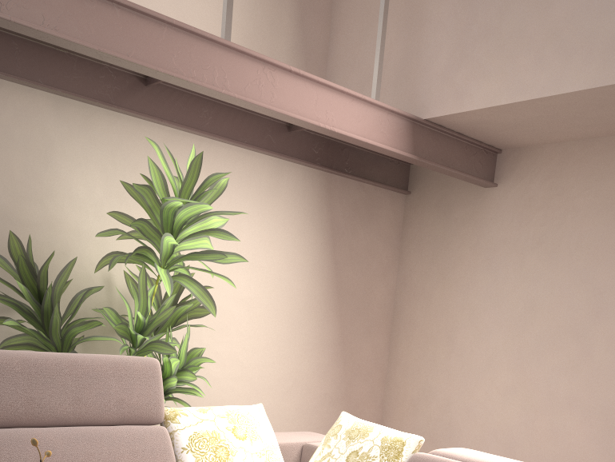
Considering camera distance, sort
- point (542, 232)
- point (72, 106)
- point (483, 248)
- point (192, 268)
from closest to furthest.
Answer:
1. point (192, 268)
2. point (72, 106)
3. point (542, 232)
4. point (483, 248)

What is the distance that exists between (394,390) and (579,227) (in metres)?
1.61

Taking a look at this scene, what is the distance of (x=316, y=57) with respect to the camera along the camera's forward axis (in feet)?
15.4

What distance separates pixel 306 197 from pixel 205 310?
1180 mm

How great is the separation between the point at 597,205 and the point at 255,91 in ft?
6.11

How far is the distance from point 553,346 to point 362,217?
1.48 metres

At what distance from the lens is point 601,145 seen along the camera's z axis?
13.1ft

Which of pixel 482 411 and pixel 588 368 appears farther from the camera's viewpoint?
pixel 482 411

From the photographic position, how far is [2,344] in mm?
3200

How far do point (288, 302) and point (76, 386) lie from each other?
1.93 metres

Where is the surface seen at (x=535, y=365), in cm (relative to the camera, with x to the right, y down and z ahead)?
(129, 73, 401)

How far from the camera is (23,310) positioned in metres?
3.04

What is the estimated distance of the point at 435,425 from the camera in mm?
4472

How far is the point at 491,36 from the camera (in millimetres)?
3799

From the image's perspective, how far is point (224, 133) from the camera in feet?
13.5

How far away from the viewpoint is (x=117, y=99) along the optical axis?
3.76 meters

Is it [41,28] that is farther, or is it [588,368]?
[588,368]

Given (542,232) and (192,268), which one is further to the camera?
(542,232)

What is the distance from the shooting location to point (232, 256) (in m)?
3.25

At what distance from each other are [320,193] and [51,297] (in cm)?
192

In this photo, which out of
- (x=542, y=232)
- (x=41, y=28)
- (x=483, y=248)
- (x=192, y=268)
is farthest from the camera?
(x=483, y=248)

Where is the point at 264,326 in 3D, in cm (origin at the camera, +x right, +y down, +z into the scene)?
(-25, 54, 425)

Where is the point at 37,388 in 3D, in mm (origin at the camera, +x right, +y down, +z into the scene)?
(-930, 531, 2493)
